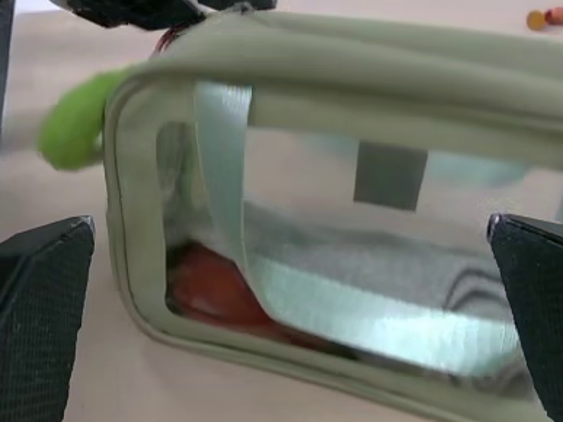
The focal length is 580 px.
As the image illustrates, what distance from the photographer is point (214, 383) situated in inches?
11.11

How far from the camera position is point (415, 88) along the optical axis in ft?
0.66

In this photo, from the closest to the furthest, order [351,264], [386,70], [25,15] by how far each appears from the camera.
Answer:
1. [386,70]
2. [351,264]
3. [25,15]

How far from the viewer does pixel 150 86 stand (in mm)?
224

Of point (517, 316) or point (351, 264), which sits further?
point (351, 264)

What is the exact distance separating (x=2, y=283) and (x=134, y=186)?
186 millimetres

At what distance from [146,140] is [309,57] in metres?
0.08

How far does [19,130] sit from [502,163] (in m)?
0.38

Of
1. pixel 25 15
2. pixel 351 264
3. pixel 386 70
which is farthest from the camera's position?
pixel 25 15

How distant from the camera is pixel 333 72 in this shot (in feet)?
0.67

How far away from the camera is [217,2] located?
32.2cm

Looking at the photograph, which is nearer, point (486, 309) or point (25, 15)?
point (486, 309)

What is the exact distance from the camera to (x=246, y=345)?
28.8 centimetres

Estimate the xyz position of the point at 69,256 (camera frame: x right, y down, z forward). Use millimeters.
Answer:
(-31, 7, 82)

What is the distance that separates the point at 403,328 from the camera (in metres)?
0.24

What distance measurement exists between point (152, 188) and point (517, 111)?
0.15m

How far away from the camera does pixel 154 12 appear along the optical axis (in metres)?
0.28

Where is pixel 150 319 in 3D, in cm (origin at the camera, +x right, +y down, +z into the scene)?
(-6.8, 5.6, 29.7)

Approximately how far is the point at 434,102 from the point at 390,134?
0.02 meters

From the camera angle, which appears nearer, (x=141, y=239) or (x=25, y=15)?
(x=141, y=239)

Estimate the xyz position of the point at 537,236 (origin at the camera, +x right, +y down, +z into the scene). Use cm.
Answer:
(3.9, 0.4, 9.0)

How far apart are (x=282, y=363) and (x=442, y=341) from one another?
0.08 metres

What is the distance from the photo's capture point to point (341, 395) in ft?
0.93
